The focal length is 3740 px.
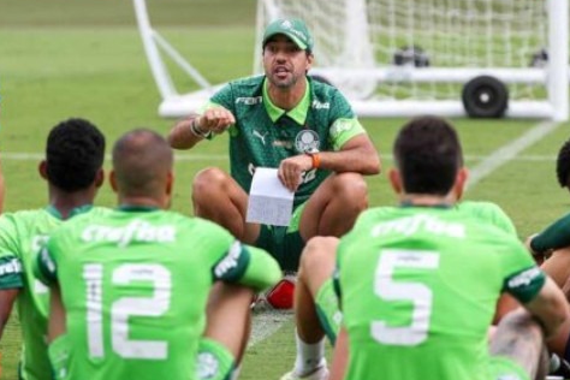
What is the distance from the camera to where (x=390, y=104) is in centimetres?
3187

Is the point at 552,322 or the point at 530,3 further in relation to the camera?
the point at 530,3

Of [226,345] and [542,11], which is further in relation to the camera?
[542,11]

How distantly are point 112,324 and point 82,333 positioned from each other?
14cm

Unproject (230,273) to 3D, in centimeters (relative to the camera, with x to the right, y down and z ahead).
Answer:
(-16, 25, 1122)

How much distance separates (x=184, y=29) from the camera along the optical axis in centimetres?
5132

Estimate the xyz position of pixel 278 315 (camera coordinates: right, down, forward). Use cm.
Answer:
(-3, 56, 1663)

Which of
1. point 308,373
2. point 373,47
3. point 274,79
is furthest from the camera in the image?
point 373,47

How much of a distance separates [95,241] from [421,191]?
38.2 inches

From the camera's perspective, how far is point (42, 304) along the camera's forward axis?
1285 cm

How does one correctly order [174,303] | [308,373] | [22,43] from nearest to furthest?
[174,303] < [308,373] < [22,43]

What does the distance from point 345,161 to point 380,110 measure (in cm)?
1571

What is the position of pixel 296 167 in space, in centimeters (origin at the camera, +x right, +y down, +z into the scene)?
(5, -9, 1565)

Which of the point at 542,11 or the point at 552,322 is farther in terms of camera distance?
the point at 542,11

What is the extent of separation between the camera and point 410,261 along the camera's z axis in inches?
411

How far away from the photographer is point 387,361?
10.5m

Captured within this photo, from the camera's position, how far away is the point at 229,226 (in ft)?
53.8

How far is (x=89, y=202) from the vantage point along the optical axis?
12584mm

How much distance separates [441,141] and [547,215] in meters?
11.1

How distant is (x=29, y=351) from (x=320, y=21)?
79.4 ft

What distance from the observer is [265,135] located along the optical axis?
16.7 meters

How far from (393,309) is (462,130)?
19.9 meters

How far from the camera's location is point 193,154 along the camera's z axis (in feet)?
90.5
